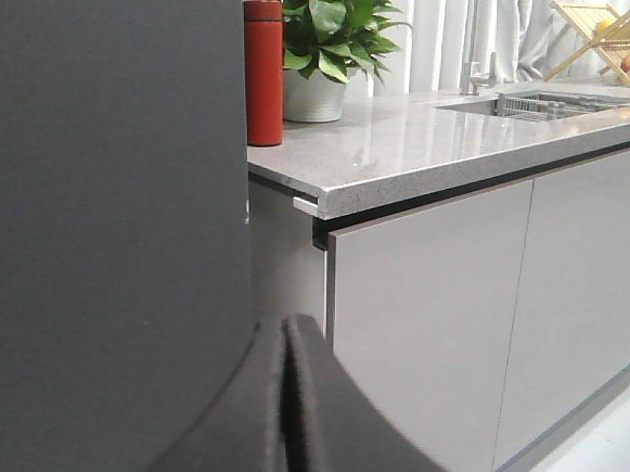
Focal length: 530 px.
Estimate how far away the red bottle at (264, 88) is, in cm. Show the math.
Real span ≈ 23.8 cm
Edge pixels: (264, 0), (264, 145)
Span in the image = 145 - 0 = 145 px
Depth = focal length * real span / span in the image = 530 * 23.8 / 145 = 87.0 cm
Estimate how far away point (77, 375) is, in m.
0.449
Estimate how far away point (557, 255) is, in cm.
111.1
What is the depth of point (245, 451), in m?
0.067
